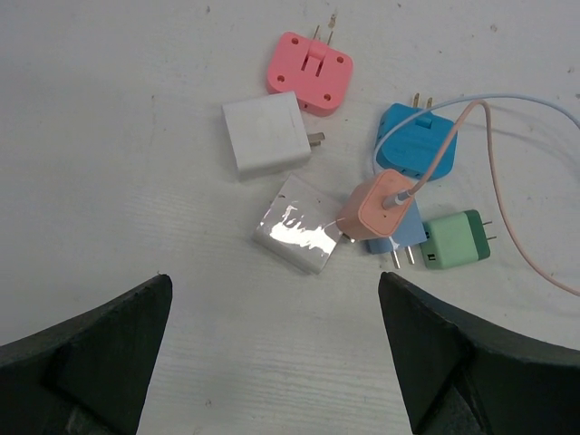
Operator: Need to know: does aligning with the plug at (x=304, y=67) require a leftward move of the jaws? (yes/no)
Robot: No.
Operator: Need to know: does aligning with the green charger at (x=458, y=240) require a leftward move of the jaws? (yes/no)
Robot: No.
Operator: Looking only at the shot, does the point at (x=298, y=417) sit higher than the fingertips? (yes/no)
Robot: No.
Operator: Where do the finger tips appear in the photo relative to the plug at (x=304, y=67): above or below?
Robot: Below.
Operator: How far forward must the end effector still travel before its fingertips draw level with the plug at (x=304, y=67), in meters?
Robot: 0.204 m.
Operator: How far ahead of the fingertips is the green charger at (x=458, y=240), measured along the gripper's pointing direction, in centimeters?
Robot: 8.8 cm.
